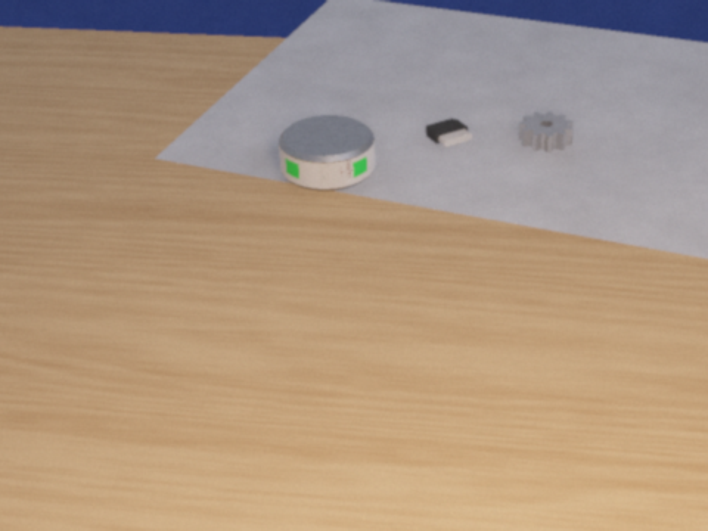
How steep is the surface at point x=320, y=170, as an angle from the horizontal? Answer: 89 deg
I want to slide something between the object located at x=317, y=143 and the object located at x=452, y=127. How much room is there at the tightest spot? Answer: 6.5 cm
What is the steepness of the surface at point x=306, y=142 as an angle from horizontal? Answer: 0 deg
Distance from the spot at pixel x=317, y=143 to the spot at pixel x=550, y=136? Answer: 21.4 cm
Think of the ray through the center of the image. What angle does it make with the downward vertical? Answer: 56 deg
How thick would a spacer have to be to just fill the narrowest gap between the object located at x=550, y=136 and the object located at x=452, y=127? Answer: 4.4 cm
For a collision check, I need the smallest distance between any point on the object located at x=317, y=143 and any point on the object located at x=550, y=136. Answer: 14.0 cm
